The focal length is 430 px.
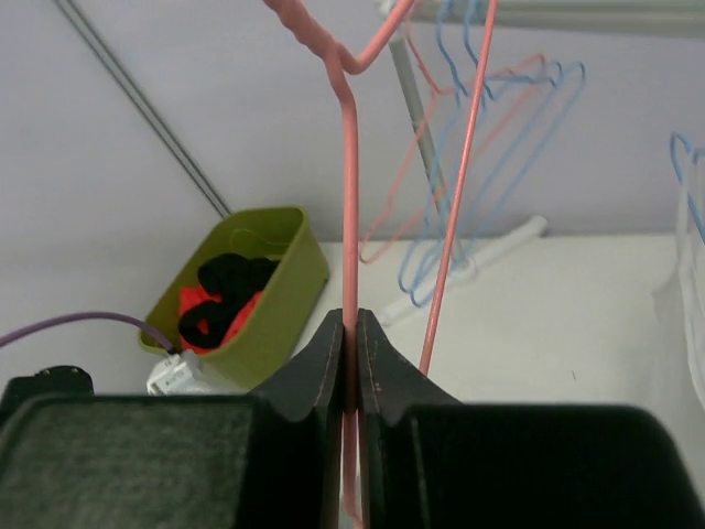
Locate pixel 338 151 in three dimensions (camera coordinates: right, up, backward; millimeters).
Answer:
(-31, 246, -891)

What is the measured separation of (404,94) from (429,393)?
569 millimetres

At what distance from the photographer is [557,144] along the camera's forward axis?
713mm

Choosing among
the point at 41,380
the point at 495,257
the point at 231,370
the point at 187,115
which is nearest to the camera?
the point at 41,380

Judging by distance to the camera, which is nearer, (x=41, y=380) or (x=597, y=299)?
(x=41, y=380)

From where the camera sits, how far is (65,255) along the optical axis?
836 mm

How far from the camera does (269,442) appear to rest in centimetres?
4.0

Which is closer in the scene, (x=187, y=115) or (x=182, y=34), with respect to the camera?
(x=182, y=34)

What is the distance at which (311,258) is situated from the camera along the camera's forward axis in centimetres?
90.8

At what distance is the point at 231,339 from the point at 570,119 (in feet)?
2.14

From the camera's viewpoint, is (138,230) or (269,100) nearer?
(269,100)

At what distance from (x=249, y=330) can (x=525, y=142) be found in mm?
570

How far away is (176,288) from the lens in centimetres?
90.9

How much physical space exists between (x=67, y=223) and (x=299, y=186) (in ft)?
1.57

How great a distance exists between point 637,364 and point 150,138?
3.469 feet

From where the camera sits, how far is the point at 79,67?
858 mm

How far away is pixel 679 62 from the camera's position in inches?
22.47

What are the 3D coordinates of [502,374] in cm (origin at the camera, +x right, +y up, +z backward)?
(23.4, -16.3, -67.2)

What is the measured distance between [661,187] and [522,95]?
0.28m

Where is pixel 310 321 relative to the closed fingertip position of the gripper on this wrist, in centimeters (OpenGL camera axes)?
(-9.2, -9.1, -76.6)

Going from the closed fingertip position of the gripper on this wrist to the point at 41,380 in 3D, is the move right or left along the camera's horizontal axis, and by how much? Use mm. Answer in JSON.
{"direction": "left", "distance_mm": 273}

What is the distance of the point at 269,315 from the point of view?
0.78 meters

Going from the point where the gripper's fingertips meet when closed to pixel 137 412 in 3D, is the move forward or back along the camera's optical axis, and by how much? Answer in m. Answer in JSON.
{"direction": "back", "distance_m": 0.116}

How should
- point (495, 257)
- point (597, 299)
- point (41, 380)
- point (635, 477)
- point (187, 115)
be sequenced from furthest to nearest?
point (187, 115)
point (495, 257)
point (597, 299)
point (41, 380)
point (635, 477)

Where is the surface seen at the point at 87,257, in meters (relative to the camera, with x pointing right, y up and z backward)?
(-0.546, 0.027, -0.873)

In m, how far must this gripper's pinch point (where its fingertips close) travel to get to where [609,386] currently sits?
0.59

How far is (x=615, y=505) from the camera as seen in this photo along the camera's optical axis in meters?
0.03
